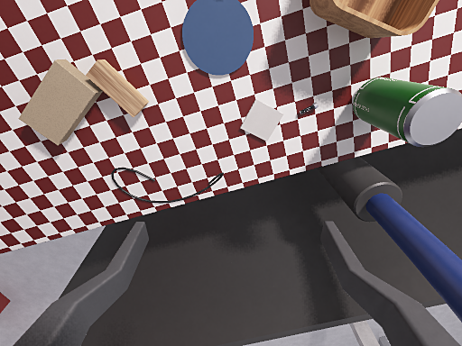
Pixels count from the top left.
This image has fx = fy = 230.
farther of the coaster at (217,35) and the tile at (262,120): tile
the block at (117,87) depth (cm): 32.0
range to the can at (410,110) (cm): 25.4
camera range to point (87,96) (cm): 32.1
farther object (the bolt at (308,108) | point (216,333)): point (216,333)
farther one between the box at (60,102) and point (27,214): point (27,214)
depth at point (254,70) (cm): 33.8
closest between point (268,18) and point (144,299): point (268,18)
